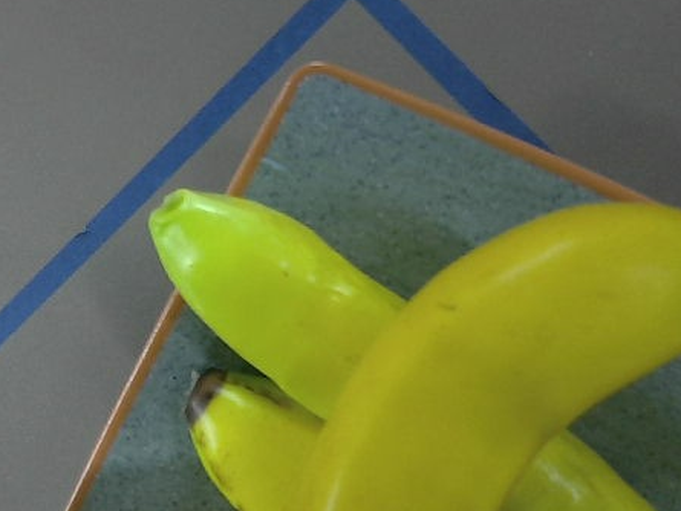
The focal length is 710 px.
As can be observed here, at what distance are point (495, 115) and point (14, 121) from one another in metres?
0.18

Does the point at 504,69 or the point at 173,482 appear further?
the point at 504,69

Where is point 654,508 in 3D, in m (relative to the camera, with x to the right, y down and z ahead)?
(0.081, 0.065, 0.188)

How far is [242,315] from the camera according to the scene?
166 millimetres

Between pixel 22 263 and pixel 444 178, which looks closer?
pixel 444 178

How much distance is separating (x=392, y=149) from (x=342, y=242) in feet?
0.09

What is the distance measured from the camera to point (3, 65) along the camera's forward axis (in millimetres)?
270

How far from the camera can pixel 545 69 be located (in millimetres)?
233

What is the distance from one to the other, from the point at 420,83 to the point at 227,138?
0.07 metres

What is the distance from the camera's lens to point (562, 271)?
0.439ft

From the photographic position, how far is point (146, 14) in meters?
0.26

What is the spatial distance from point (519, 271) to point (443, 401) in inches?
1.11

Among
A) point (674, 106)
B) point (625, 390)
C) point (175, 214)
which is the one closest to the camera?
point (175, 214)

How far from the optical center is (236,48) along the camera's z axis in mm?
253

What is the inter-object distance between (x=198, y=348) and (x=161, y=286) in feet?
0.22

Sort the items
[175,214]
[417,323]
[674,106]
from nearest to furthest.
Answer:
[417,323]
[175,214]
[674,106]

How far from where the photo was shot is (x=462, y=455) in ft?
0.43

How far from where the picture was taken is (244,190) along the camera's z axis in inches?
7.40

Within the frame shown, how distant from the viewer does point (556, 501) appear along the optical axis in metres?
0.17

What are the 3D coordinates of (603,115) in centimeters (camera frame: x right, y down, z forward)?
(8.3, -4.4, 23.0)

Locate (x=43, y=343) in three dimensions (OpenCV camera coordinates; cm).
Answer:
(-11.3, 3.3, 26.4)

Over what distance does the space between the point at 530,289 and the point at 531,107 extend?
4.63 inches

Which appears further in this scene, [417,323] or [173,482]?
[173,482]
